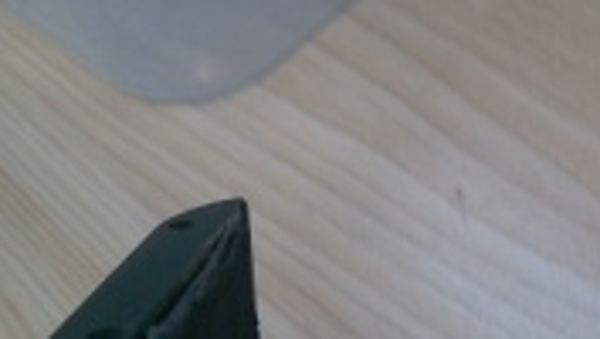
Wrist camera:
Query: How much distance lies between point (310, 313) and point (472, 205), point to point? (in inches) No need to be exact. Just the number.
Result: 2
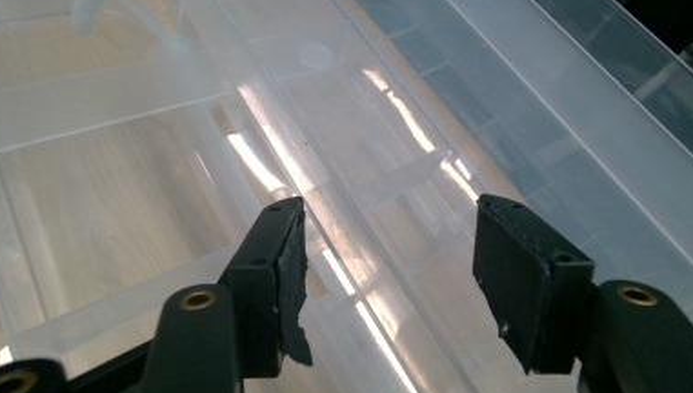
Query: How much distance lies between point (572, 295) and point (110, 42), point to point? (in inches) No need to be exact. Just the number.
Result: 15
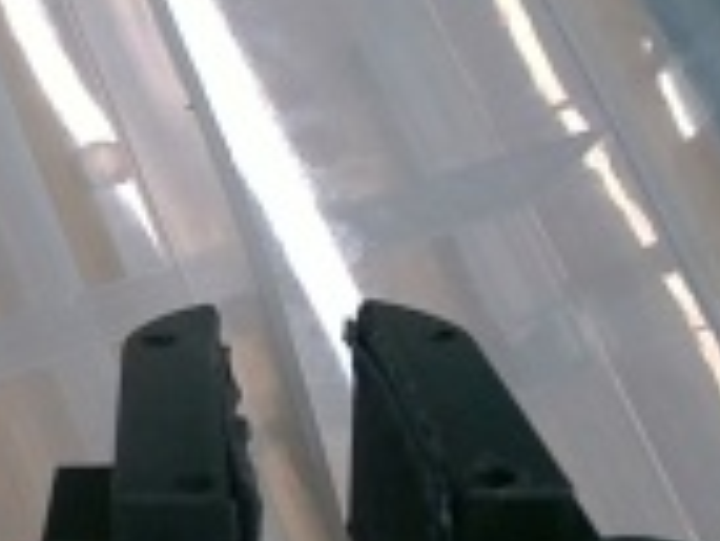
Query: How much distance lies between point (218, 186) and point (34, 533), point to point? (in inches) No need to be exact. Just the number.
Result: 4
